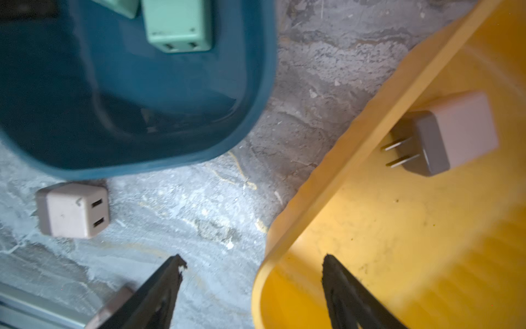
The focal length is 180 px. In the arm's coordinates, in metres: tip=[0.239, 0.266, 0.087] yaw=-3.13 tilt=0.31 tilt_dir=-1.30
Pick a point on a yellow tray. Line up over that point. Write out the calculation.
Yellow tray: at (370, 241)
Where the gripper would land: (263, 207)
Error right in the image: about 0.096 m
Error up in the image: about -0.026 m
Image right, in the arm's axes = (cos(yaw), sin(yaw)) = (cos(-3.13), sin(-3.13)) = (-1.000, -0.012)
Image up, in the arm's axes = (-sin(yaw), cos(yaw)) = (0.012, -1.000)
Move = error right * image right + error up * image up = 0.096 * (-1.000, -0.012) + (-0.026) * (0.012, -1.000) = (-0.096, 0.025) m
Goal = tip + move = (0.239, 0.266) + (-0.096, 0.025) = (0.143, 0.291) m
Distance to move = sqrt((-0.096)^2 + 0.025^2) = 0.099 m
Already lined up (within 0.02 m)? 0.099 >= 0.02, so no
